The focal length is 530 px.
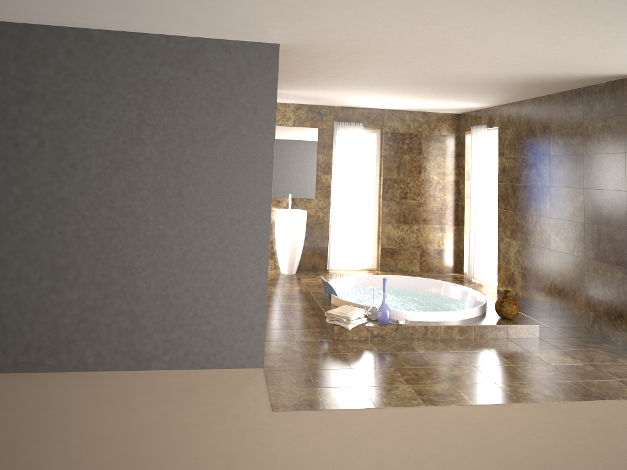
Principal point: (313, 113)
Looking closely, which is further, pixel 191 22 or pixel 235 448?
pixel 191 22

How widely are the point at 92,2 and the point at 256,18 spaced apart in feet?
3.43

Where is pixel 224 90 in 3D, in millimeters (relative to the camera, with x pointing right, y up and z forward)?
(-698, 176, 4145)

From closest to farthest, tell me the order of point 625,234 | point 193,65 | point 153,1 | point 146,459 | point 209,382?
point 146,459
point 153,1
point 209,382
point 193,65
point 625,234

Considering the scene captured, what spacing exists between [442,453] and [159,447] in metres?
1.53

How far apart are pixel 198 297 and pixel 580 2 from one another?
10.7 ft

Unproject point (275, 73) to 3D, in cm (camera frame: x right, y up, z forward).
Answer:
(-31, 32, 423)

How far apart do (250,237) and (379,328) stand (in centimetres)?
164

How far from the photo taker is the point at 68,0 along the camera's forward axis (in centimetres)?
334

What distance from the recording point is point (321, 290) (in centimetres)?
607

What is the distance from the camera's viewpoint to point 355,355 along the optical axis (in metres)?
4.35

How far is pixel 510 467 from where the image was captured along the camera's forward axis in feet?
9.09

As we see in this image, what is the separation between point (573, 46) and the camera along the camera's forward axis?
3.96 meters

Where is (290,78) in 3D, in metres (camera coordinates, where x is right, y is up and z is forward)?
(-0.25, 0.39, 5.84)

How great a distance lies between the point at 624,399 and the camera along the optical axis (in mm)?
3698

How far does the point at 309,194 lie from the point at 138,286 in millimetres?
4286

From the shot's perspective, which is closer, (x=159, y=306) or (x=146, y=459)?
(x=146, y=459)

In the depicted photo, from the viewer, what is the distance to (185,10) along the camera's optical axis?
3.45m

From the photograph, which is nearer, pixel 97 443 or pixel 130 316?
pixel 97 443

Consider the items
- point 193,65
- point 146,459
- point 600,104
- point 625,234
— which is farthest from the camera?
point 600,104

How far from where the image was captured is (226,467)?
2661 millimetres

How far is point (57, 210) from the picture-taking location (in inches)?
152

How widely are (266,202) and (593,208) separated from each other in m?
3.46
